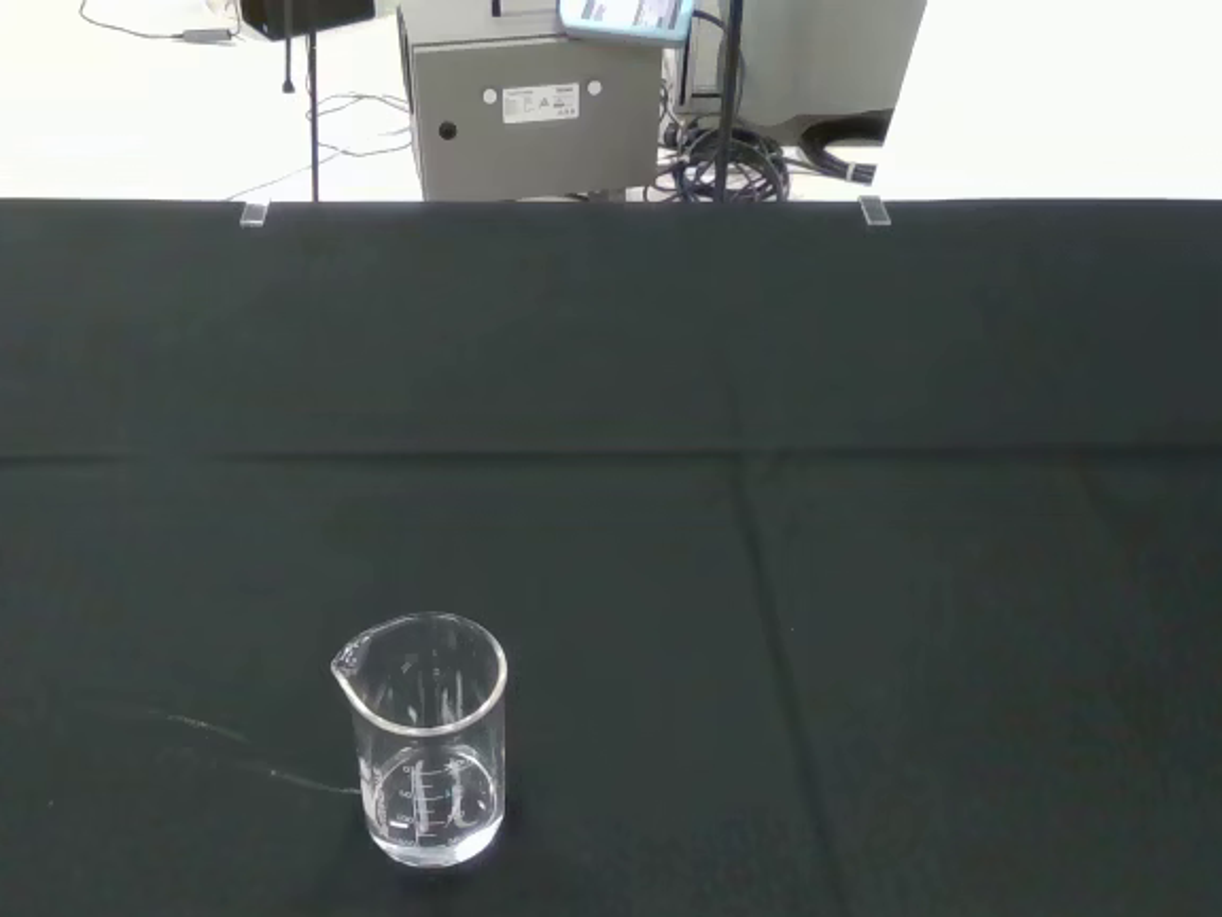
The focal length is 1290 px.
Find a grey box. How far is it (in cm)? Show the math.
Location: (525, 98)
Edge pixels: (410, 100), (658, 100)
Size in pixels = 658 − 410 = 248 px
Actual size ≈ 40.7 cm
Depth = focal length × actual size ÷ size in pixels = 1290 × 40.7 ÷ 248 = 211.7 cm
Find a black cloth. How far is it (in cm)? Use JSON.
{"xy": [830, 635], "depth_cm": 68.9}
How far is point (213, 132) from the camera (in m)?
2.531
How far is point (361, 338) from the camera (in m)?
0.890
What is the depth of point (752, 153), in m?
2.385
